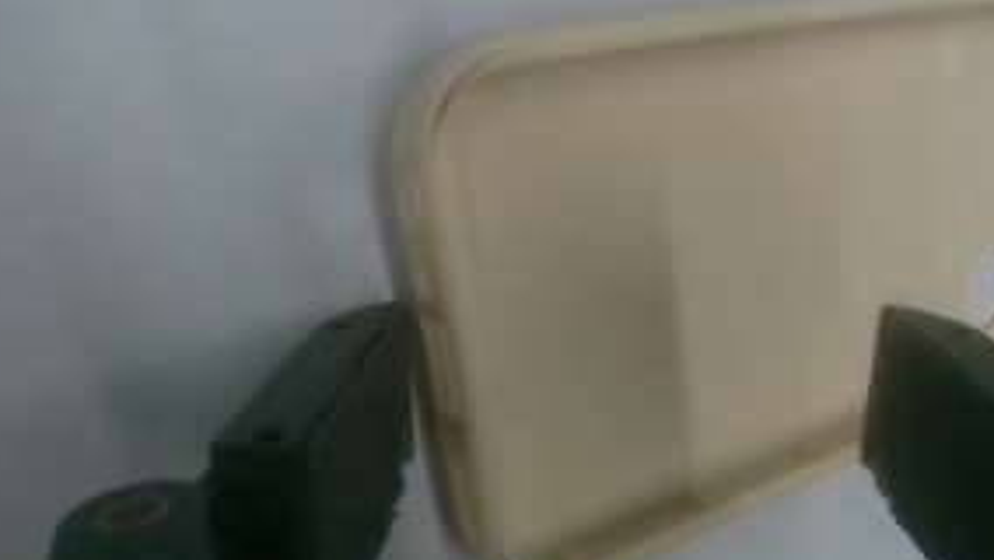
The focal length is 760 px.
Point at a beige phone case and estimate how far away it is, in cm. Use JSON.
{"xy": [740, 232], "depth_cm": 13.1}
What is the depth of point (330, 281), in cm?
10.0
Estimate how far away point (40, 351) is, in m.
0.09
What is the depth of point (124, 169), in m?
0.09
